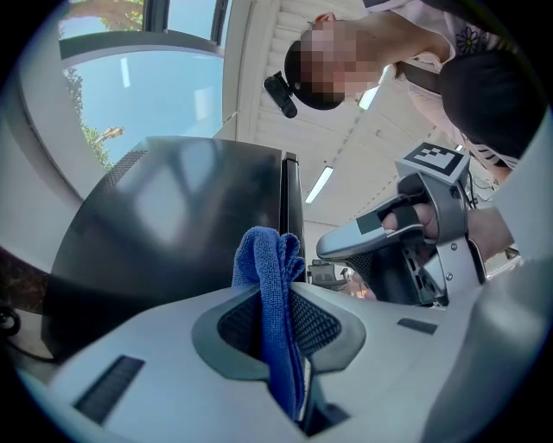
At what distance from the camera does the cloth at (270, 285) appear? Reply in plain English. Estimated at 8 centimeters.
What's the z-distance of the spot at pixel (340, 124) from the camera? Reply in plain English. Its depth is about 200 centimeters.
Guess how far the spot at pixel (343, 152) is from the lens. Reply in plain English. Maybe 247 centimeters.
the depth at the spot at pixel (290, 130)? Reply in plain English. Looks like 225 centimeters.
The spot at pixel (357, 257) is less than 30 centimeters from camera, true? Yes
What's the distance to the spot at pixel (311, 124) from the camera position? Reply in plain English. The spot at pixel (311, 124) sits about 210 centimeters away.
From the camera, how far is the spot at pixel (380, 124)? Reply in plain English. Somewhere near 179 centimeters.
